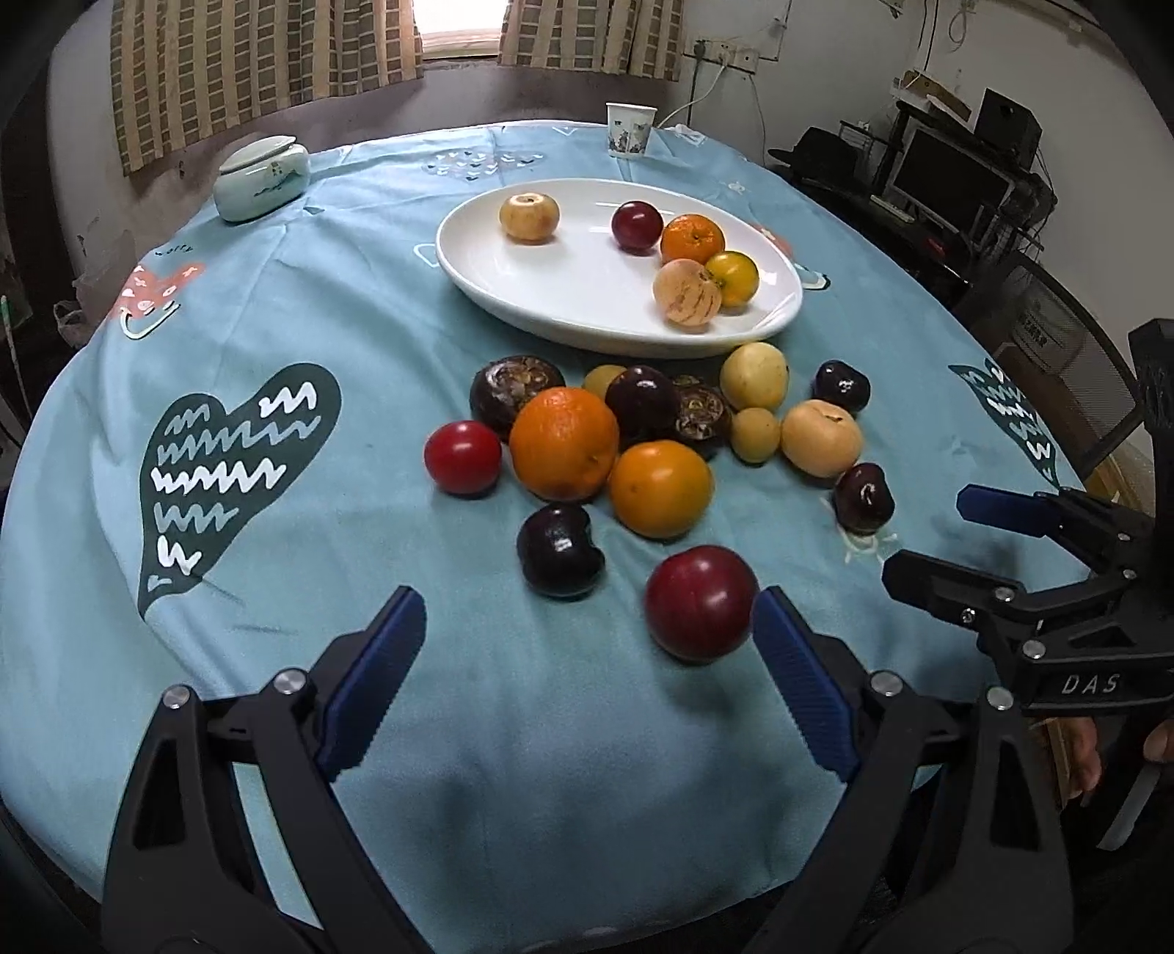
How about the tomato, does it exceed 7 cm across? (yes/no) no
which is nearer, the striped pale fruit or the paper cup the striped pale fruit
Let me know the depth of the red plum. 13.2 cm
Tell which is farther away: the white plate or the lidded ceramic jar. the lidded ceramic jar
